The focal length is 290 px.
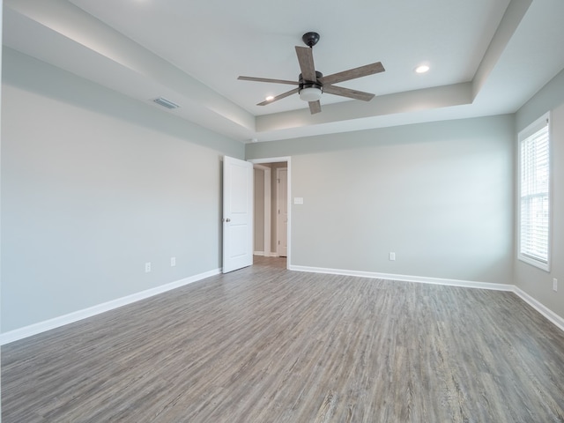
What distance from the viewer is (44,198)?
275cm

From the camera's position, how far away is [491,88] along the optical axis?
326 cm

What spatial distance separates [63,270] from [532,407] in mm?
3958

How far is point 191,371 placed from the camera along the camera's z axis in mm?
2139

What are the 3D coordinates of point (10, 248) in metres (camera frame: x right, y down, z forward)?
(-2.39, 0.33, 2.53)

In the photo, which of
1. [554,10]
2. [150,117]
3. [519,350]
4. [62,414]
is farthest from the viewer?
[150,117]

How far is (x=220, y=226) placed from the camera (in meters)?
5.19

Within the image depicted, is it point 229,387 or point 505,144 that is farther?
point 505,144

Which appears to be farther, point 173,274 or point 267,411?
point 173,274

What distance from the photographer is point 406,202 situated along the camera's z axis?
4645mm

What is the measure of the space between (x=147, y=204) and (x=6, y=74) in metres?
1.80

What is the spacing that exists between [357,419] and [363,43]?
10.6 feet

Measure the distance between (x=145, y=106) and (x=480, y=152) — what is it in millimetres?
4745

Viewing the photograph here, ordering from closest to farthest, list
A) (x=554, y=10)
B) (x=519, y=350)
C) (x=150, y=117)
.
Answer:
(x=554, y=10), (x=519, y=350), (x=150, y=117)

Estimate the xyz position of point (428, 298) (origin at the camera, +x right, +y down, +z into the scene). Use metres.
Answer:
(1.91, 1.13, 3.75)

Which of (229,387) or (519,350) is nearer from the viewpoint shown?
(229,387)

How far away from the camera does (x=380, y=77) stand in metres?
3.61

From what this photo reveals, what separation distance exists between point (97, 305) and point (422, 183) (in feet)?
15.5

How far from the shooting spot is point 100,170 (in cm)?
321

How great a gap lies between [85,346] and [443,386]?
112 inches

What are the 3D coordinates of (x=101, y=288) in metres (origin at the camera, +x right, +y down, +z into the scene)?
(-2.03, 0.87, 3.23)

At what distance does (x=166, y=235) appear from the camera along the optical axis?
4.07m

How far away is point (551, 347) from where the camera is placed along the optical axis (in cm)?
246
